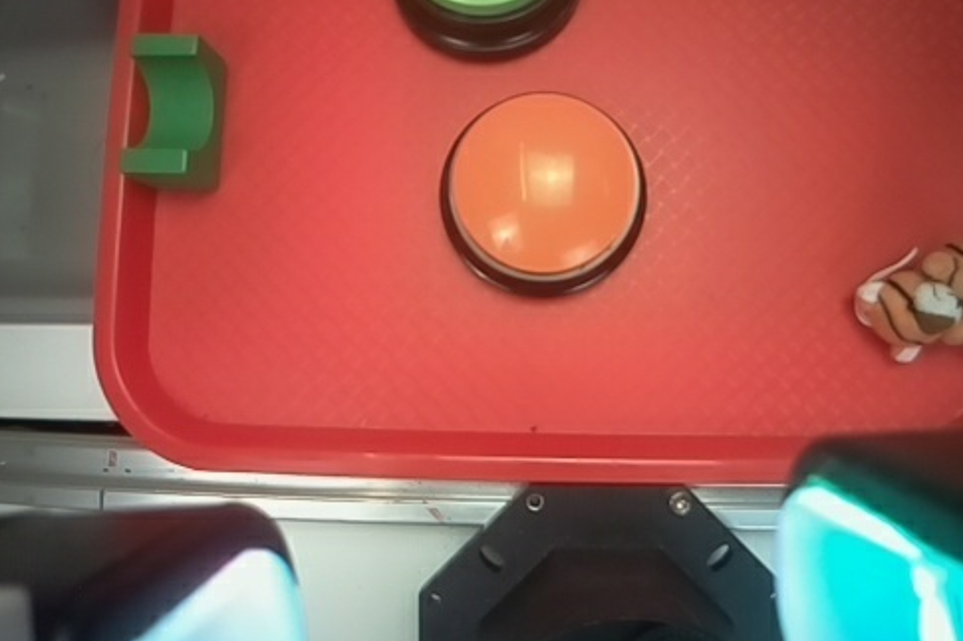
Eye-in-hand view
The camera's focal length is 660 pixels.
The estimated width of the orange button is 7.9 cm.
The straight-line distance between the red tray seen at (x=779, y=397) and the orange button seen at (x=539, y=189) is 13.9 cm.
